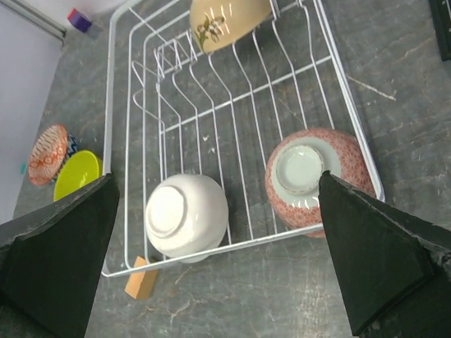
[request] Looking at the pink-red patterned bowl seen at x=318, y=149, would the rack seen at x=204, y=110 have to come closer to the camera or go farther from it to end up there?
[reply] closer
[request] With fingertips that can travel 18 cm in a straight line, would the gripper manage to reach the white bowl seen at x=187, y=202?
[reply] No.
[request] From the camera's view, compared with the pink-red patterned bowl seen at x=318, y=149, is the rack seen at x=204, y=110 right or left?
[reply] left
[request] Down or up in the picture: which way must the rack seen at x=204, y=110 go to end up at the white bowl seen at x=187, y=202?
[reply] down
